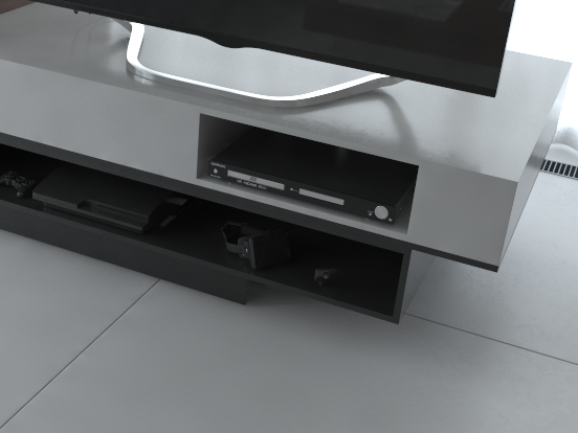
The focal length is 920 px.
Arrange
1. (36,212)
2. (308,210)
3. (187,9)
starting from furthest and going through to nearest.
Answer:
(36,212)
(187,9)
(308,210)

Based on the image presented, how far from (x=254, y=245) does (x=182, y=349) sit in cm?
28

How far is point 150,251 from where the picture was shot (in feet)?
7.40

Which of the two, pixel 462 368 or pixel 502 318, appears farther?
pixel 502 318

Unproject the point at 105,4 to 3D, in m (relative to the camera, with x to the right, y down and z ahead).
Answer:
(-0.44, -0.51, 2.20)

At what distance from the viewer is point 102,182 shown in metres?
2.29

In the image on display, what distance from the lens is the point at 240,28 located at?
2089 mm

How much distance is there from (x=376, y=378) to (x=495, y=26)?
2.56 ft

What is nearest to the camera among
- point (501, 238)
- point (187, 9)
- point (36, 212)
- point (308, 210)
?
point (501, 238)

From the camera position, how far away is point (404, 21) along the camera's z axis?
194 centimetres

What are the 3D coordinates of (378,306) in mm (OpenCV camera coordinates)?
(195, 197, 2030)

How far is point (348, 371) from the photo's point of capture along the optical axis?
2029 mm

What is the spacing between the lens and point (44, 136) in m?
2.17

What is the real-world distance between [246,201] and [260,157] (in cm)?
11

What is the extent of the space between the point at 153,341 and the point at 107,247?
355 millimetres

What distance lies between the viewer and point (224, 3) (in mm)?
2079

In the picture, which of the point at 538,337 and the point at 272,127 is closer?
the point at 272,127

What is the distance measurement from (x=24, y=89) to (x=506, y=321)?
128cm

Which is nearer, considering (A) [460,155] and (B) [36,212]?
(A) [460,155]

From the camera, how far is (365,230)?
194cm

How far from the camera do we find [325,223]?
1.97 metres

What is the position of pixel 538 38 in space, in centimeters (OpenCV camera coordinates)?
(84, -60, 315)

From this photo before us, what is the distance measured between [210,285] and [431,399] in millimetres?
593
